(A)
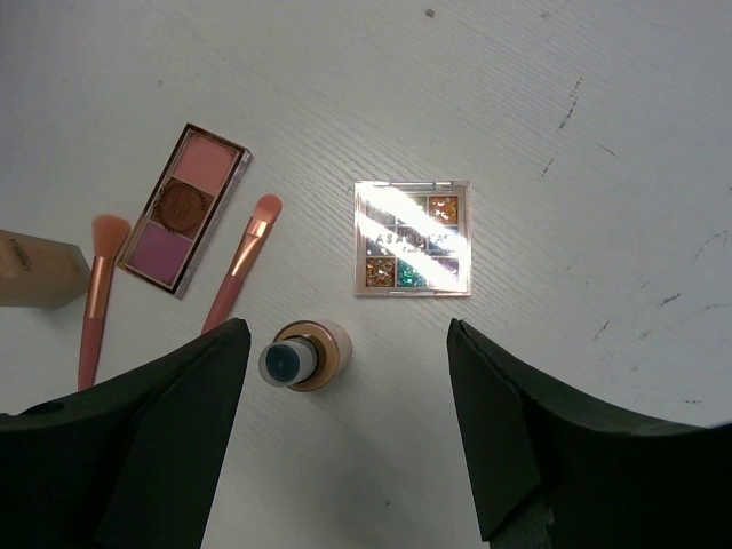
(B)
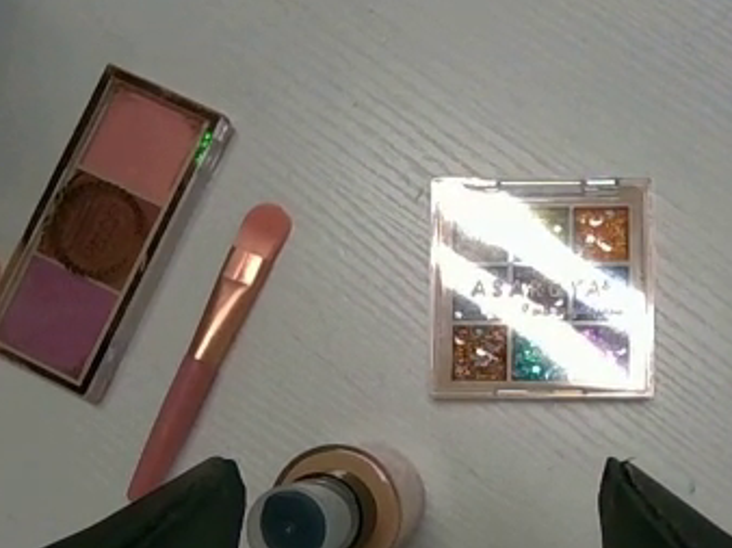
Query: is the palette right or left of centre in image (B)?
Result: right
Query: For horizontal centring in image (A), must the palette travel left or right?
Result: right
